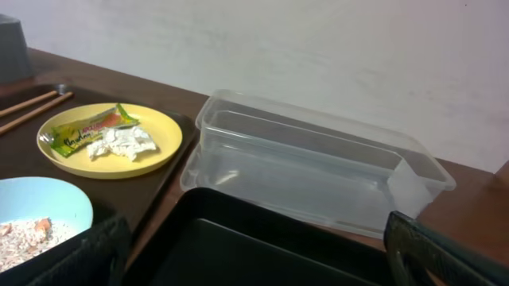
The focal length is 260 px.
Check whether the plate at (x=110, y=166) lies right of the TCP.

No.

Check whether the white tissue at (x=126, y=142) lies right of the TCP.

No.

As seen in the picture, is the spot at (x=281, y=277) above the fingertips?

No.

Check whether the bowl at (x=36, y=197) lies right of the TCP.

No.

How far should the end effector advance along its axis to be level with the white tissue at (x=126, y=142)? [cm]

24.8 centimeters.

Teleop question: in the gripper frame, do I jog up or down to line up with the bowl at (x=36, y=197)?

Down.

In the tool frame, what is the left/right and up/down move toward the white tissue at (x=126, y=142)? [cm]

17.5 centimeters left / 7.7 centimeters down.

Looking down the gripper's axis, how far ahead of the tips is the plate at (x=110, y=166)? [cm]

21.8 centimeters.

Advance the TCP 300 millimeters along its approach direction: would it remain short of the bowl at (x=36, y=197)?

No.

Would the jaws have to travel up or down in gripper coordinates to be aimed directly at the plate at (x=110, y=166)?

Down.

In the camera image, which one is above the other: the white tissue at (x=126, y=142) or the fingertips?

The white tissue at (x=126, y=142).

